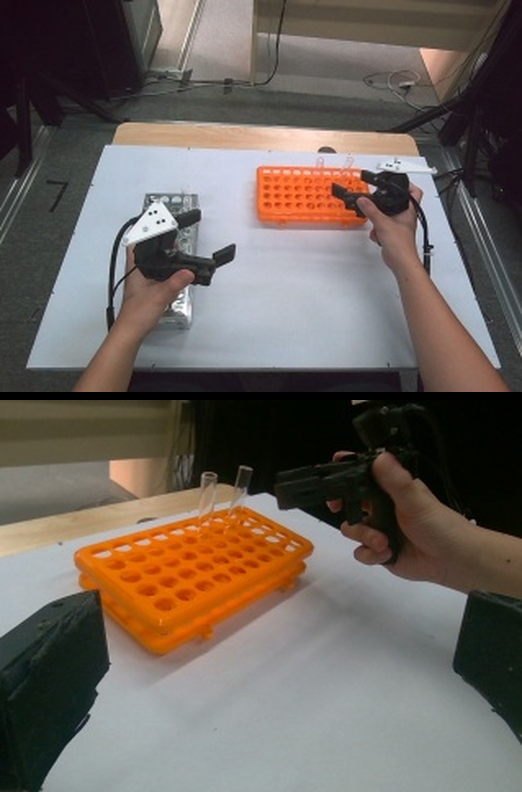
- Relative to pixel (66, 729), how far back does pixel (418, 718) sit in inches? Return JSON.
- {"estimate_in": 9.5}
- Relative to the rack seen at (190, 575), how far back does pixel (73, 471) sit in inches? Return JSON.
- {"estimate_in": 72.7}
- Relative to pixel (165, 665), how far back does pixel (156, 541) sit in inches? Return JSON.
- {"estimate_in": 2.3}
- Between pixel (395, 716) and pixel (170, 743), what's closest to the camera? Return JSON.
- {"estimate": "pixel (170, 743)"}
